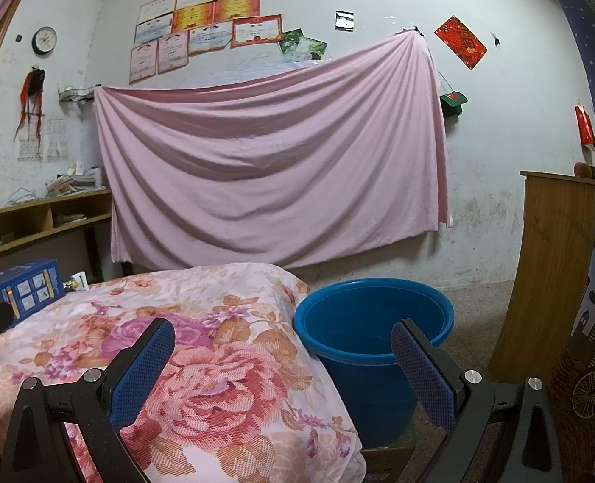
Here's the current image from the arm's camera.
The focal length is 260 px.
Estimate how far the blue bucket near (371, 335) lies from pixel (498, 261) in the physical scene. Measure in cm.
roughly 141.0 centimeters
Estimate how far pixel (484, 200) lies from pixel (173, 182) in the physical scene. Measure in cm.
roughly 172.3 centimeters
Estimate how far pixel (96, 117) lies from pixel (96, 274) in the physical scene. Measure in cm.
roughly 99.2 centimeters
Estimate how far pixel (283, 44) lies from pixel (133, 108) in the physical scene. Measure in cm.
roughly 87.0 centimeters
Is the blue bucket near (371, 335) or is pixel (283, 44) the farther one from the camera?
pixel (283, 44)
Judging by depth only, is pixel (96, 274) nearer to the viewer than pixel (133, 108)? True or false?
false
What's the z-distance of pixel (96, 117) from the camera? Measure in cm.
roughly 101.2 centimeters
